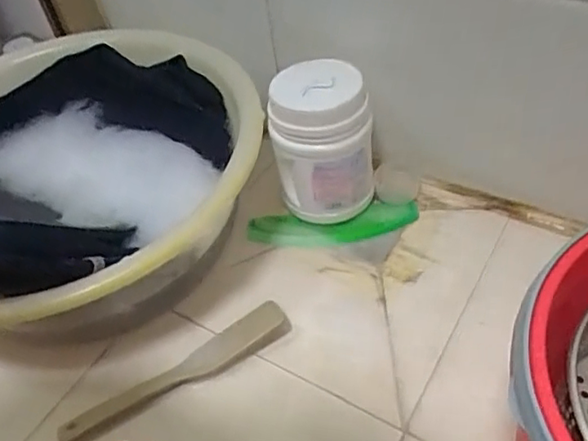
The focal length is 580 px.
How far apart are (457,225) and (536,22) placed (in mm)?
238

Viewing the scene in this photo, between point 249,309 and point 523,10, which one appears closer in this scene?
point 523,10

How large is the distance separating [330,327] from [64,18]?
1.905 ft

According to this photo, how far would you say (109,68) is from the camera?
2.427 feet

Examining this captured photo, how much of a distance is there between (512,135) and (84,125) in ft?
1.709

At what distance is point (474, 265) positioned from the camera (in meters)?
0.598

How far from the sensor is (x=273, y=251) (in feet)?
2.167

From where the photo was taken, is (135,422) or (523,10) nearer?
(523,10)

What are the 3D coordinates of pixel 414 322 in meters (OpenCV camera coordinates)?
(0.121, 0.102, 0.577)

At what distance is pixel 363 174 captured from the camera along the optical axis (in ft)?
2.109

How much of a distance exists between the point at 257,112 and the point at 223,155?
0.070 meters

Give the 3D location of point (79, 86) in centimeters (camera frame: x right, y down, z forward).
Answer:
(-26.7, -16.7, 72.9)

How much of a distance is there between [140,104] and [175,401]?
14.19 inches

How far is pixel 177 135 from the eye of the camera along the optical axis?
2.195 ft

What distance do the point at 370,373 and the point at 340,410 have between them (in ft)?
0.146

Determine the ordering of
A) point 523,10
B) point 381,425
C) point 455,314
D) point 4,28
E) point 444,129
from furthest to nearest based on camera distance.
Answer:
point 4,28 > point 444,129 > point 455,314 > point 381,425 > point 523,10

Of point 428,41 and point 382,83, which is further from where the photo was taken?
point 382,83

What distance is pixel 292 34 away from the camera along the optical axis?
1.885 ft

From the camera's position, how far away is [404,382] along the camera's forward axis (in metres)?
0.528

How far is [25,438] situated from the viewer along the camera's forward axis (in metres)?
0.528

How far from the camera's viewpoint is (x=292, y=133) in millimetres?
588

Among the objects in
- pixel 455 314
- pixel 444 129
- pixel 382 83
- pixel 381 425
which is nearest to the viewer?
pixel 381 425

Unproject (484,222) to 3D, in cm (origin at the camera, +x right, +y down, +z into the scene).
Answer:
(21.2, 0.2, 63.7)
